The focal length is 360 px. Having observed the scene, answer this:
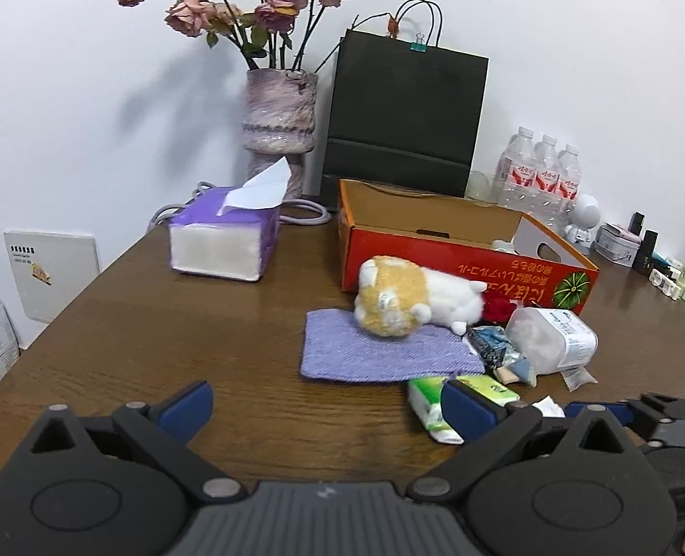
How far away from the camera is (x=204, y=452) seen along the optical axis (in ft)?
0.60

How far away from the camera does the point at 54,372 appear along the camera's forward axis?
0.669ft

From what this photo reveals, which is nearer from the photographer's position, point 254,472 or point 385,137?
point 254,472

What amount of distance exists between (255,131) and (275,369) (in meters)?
0.44

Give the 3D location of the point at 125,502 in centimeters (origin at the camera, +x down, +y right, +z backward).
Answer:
(3.9, -3.8, -4.5)

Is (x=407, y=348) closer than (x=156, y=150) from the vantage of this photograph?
Yes

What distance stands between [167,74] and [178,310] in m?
0.58

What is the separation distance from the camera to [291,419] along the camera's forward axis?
218 mm

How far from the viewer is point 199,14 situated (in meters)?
0.36

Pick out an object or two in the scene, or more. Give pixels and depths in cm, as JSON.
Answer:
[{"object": "purple tissue box", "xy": [225, 242], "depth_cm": 34.1}, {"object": "wooden table", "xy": [148, 338], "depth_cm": 26.4}, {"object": "black paper bag", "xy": [407, 122], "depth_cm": 55.6}]

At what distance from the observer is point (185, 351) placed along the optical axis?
0.844 feet

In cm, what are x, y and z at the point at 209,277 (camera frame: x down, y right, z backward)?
(-0.2, -14.1, -36.3)

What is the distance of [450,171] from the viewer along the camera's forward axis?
0.58 meters

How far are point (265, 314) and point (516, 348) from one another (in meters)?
0.23

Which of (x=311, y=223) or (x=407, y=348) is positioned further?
(x=311, y=223)

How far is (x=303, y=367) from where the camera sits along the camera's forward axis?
9.52 inches

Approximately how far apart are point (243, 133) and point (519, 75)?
56.2 cm

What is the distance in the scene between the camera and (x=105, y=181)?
0.69 metres
